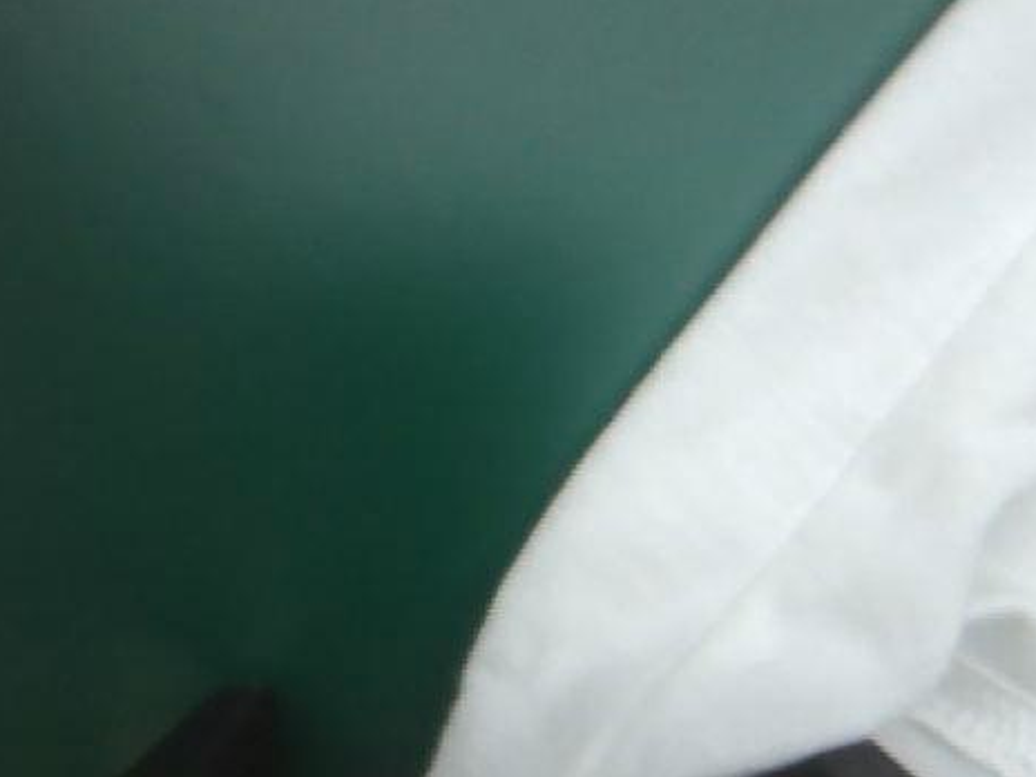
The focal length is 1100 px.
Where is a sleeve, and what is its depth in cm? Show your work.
Position in the image: (737, 588)
Endpoints: (642, 384), (960, 622)
Apparent size = sqrt((960 - 642)^2 + (622 - 384)^2) = 397 px
True size ≈ 3.8 cm
Depth = focal length * true size / apparent size = 1100 * 3.8 / 397 = 10.5 cm
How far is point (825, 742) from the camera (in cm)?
10.2
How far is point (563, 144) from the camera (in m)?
0.101
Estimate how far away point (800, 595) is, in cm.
10.4
